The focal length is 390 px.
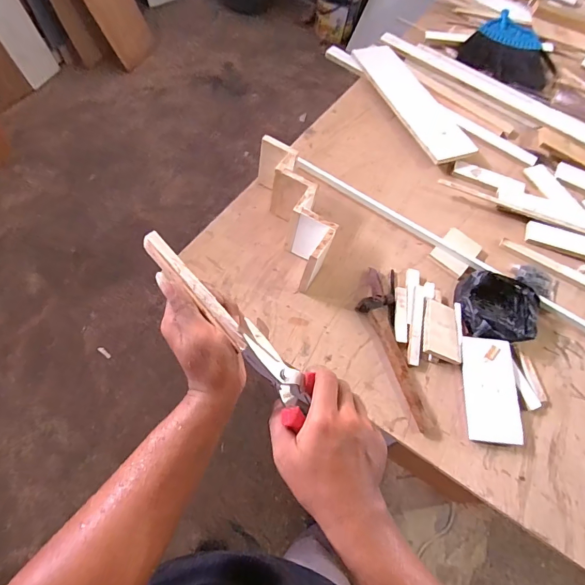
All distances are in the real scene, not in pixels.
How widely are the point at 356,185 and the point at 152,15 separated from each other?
6.607ft

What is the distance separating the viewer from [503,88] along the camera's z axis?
125.1cm

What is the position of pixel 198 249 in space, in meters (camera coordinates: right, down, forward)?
(-0.216, -0.099, 0.898)

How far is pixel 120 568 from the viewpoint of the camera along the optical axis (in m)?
0.324

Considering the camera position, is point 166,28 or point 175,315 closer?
point 175,315

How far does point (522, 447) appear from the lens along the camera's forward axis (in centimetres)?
78.3

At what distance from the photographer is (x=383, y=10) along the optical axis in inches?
82.41

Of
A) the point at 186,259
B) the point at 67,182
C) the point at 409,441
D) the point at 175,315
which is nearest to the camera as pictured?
the point at 175,315

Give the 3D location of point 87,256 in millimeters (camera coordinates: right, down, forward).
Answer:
(-853, -149, 1618)

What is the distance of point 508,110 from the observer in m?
1.224

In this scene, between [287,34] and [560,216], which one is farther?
[287,34]

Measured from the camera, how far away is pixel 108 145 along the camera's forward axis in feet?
6.008

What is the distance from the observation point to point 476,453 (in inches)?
30.59

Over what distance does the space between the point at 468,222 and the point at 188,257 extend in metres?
0.713

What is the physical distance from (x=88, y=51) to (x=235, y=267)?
179.0 centimetres

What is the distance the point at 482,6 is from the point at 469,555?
1956mm

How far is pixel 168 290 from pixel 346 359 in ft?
1.777

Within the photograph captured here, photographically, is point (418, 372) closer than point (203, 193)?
Yes

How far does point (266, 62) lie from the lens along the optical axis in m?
2.191

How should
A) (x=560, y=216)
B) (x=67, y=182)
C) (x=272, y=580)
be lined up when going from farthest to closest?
(x=67, y=182) > (x=560, y=216) > (x=272, y=580)

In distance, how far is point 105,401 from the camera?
1395 millimetres

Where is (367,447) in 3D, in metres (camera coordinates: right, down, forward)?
(0.070, 0.144, 0.364)

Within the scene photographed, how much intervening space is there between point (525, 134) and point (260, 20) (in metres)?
1.823
